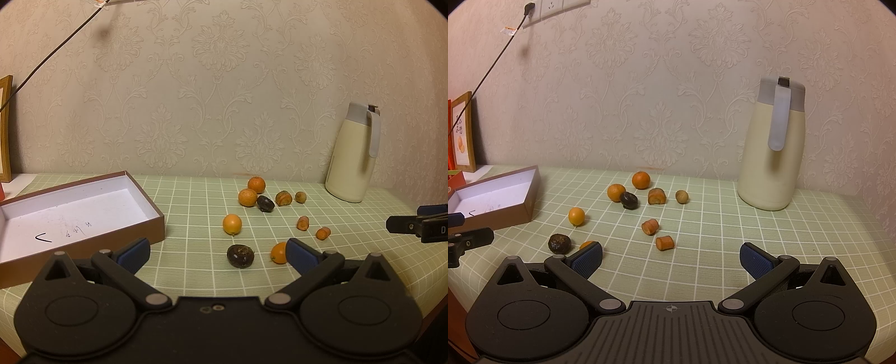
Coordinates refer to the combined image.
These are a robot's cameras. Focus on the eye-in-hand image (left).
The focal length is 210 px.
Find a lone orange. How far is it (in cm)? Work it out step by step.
Position in the image: (232, 224)
Endpoints: (229, 234), (234, 214)
Apparent span = sqrt((234 - 229)**2 + (234 - 214)**2) = 21 px
True span ~ 3.5 cm
Depth = focal length * true span / apparent span = 210 * 3.5 / 21 = 35.0 cm
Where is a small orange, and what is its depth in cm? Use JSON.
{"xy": [278, 253], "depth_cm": 28.6}
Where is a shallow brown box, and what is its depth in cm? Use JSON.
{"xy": [84, 204], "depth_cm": 37.3}
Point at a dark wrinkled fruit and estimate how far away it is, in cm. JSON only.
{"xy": [240, 256], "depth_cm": 27.5}
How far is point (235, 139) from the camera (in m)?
0.542
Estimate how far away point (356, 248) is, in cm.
32.7
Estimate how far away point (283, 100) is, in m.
0.505
